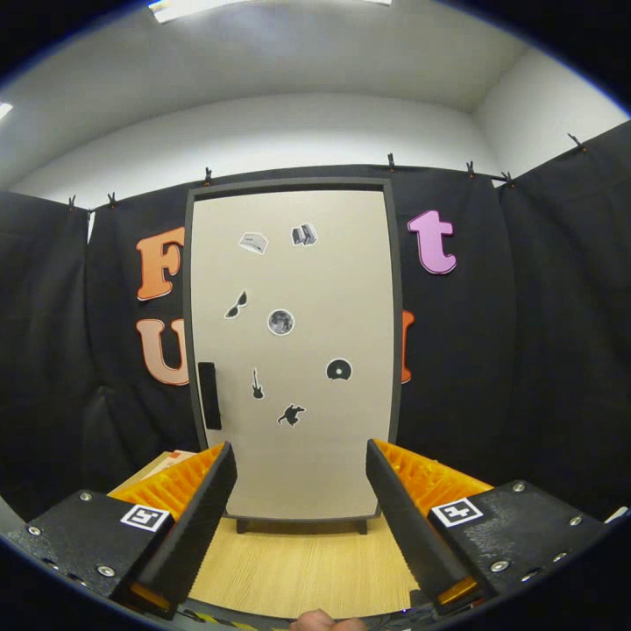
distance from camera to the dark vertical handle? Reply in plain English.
The dark vertical handle lies at roughly 447 mm from the camera.
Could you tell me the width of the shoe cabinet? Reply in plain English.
The true width of the shoe cabinet is 363 mm.
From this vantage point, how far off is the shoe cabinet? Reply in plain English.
In camera coordinates, the shoe cabinet has a depth of 450 mm.
